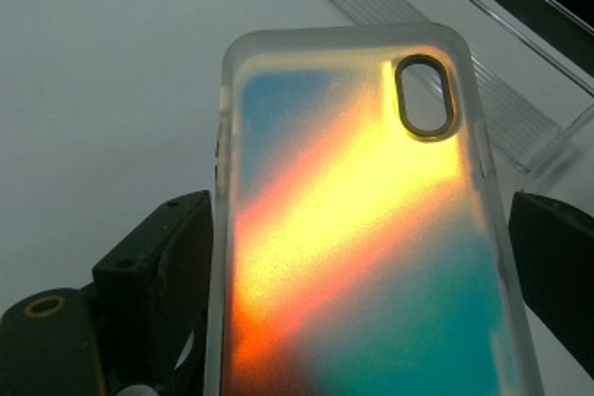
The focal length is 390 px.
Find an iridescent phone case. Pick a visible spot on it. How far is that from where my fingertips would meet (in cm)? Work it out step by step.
Where the fingertips would meet: at (355, 231), depth ≈ 11.2 cm
Iridescent phone case: at (369, 322), depth ≈ 8.1 cm
Ahead = object depth − fingertip depth = 8.1 − 11.2 = -3.1 cm
Right of the fingertips ≈ 0.0 cm
Down from the fingertips ≈ 1.7 cm
Straight-line distance = √(ahead² + right² + down²) = √((-3.1)² + 0.0² + 1.7²) = 3.5 cm
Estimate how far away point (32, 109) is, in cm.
19.3
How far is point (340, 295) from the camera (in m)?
0.083
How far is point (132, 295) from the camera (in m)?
0.066
